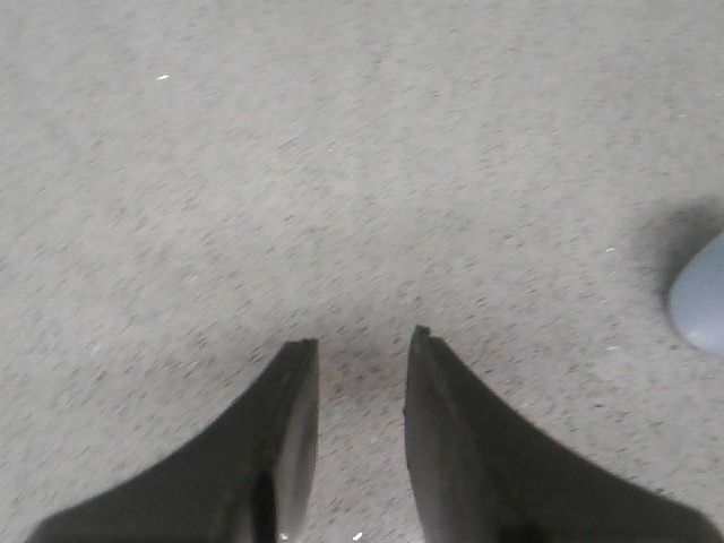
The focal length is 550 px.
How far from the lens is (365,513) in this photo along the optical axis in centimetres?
30.2

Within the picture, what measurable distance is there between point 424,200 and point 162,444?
8.41 inches

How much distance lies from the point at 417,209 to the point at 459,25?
0.495 ft

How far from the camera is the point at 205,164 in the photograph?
0.371 meters

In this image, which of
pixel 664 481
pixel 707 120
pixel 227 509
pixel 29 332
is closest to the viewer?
pixel 227 509

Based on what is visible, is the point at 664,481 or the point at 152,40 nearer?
the point at 664,481

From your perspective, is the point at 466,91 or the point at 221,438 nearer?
the point at 221,438

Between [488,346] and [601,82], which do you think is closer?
[488,346]

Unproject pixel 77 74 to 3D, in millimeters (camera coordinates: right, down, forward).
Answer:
(-201, -121, 393)

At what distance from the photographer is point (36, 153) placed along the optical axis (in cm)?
37.2

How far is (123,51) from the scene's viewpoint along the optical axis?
399mm

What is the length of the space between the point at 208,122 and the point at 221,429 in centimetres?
33.1

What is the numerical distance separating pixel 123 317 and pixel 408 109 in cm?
22.9

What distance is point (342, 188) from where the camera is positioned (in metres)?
0.366

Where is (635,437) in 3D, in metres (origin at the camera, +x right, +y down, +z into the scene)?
(0.154, 0.108, 0.316)

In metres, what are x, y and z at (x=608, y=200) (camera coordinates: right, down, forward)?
(0.160, -0.030, 0.365)

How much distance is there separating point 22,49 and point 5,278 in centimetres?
17.2

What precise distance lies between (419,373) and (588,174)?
0.998 feet

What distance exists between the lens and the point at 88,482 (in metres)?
0.306

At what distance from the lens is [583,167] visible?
37.2cm

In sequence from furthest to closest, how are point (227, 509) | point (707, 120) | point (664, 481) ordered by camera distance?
point (707, 120), point (664, 481), point (227, 509)

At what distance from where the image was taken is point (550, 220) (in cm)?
36.0

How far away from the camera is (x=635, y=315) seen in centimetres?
33.9
